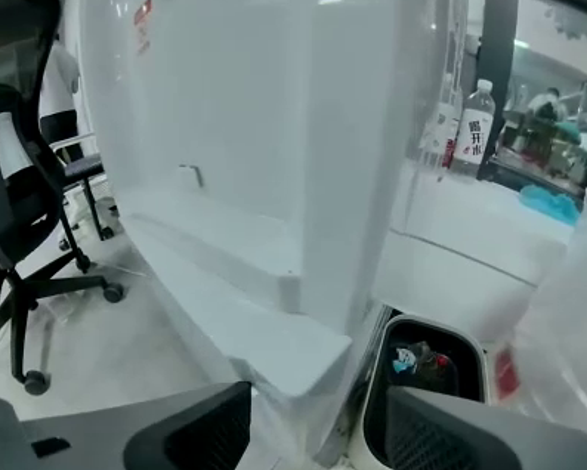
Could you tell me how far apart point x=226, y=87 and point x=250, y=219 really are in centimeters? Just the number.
7.1
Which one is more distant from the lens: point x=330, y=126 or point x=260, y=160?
point x=260, y=160
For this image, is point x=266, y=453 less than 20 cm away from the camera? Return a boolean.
False
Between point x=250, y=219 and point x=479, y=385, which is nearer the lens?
point x=250, y=219
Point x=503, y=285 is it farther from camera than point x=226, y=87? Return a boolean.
True
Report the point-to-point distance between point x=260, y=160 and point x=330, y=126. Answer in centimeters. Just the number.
5.8
